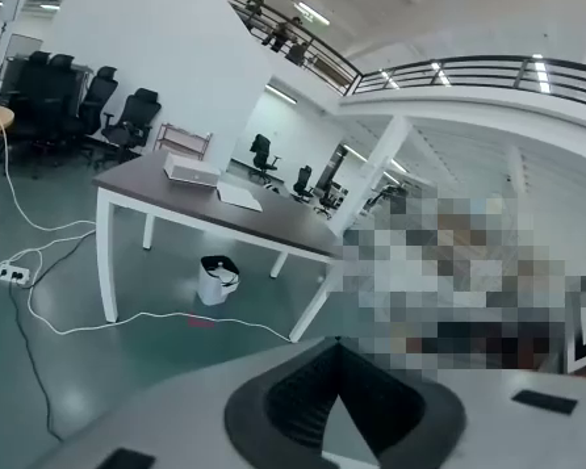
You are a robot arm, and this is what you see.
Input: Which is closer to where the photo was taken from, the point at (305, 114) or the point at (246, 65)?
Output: The point at (246, 65) is closer.
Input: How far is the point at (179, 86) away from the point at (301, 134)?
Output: 414cm or so.
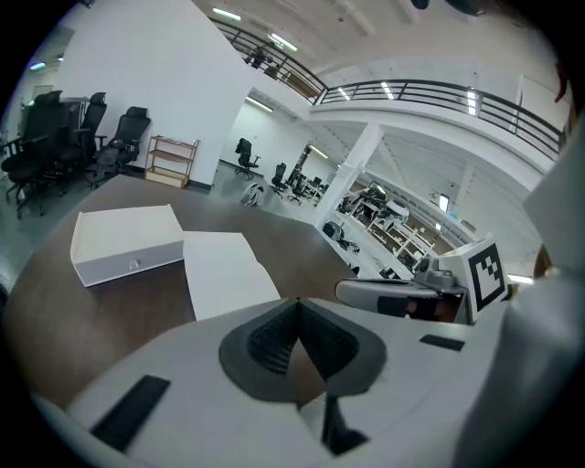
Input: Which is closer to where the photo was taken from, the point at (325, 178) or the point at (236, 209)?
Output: The point at (236, 209) is closer.
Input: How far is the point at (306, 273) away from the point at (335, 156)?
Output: 645cm or so.
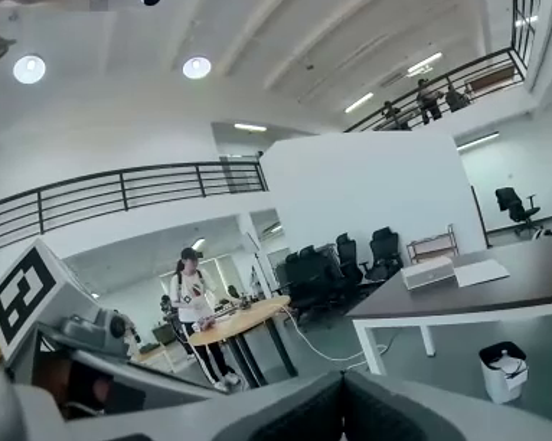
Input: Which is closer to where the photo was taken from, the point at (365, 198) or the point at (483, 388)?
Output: The point at (483, 388) is closer.
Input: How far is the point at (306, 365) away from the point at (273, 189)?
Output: 429cm or so.
